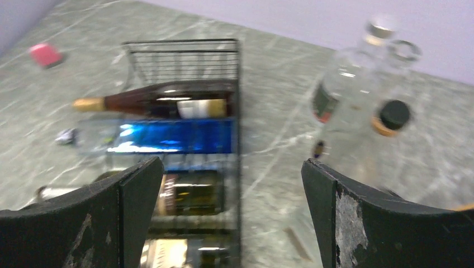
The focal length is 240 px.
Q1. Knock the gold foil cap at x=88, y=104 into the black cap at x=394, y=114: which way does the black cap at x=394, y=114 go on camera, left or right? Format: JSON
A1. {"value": "right"}

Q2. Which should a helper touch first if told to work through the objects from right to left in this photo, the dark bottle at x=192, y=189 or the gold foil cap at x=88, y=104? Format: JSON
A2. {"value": "the dark bottle"}

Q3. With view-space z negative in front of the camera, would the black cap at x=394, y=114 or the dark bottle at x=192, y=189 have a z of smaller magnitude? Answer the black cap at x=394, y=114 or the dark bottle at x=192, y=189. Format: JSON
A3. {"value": "the black cap"}

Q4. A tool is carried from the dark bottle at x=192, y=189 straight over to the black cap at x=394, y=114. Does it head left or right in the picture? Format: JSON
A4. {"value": "right"}

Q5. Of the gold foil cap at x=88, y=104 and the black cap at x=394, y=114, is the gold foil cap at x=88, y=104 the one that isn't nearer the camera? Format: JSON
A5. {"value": "yes"}

